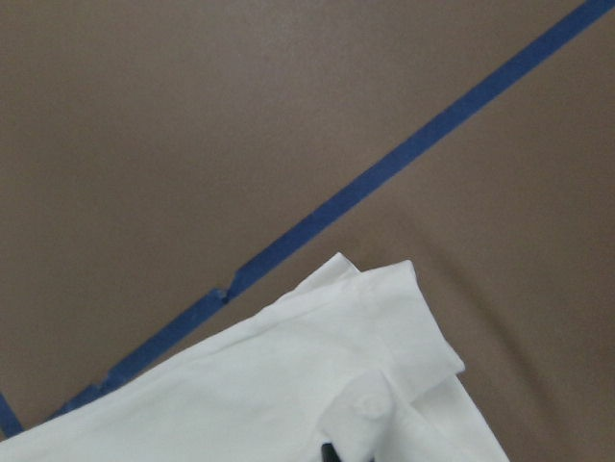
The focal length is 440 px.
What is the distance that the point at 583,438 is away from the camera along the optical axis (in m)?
0.190

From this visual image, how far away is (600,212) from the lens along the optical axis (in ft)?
0.646

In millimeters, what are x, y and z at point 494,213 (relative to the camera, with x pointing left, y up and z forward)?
(-84, 7, 201)

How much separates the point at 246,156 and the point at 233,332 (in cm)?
8.3

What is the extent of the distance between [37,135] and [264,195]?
0.403ft

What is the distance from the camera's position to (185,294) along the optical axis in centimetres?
21.3

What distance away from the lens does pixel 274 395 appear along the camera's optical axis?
0.183 meters

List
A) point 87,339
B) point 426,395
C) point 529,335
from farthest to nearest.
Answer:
point 87,339
point 529,335
point 426,395

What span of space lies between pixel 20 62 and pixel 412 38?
0.201 meters

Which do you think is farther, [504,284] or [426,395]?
[504,284]

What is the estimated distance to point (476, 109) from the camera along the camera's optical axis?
20.6 centimetres

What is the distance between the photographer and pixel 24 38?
0.762ft

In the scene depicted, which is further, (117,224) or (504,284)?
(117,224)

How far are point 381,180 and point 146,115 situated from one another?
121 millimetres

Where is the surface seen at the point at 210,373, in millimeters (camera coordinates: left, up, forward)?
(43, -64, 196)

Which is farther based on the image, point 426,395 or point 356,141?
point 356,141

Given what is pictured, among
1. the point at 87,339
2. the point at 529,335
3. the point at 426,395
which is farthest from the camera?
the point at 87,339

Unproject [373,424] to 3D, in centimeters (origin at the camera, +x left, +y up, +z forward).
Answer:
(-2.2, -6.6, 15.0)

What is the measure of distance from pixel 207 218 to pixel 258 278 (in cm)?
3.8

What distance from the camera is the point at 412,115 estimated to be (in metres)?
0.209

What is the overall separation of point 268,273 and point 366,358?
62mm

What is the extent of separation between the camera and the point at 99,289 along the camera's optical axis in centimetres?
21.8

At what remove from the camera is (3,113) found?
23.0 centimetres
